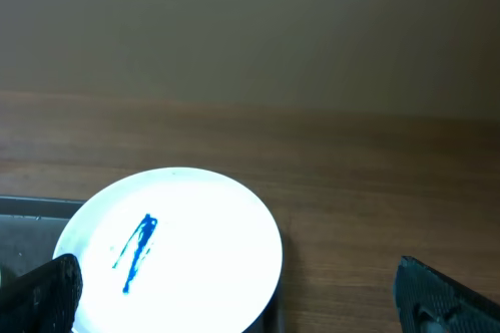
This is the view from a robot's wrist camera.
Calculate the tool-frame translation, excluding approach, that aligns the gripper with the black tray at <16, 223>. Left 220 mm, down 126 mm
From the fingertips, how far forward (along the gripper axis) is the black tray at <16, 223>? 188 mm
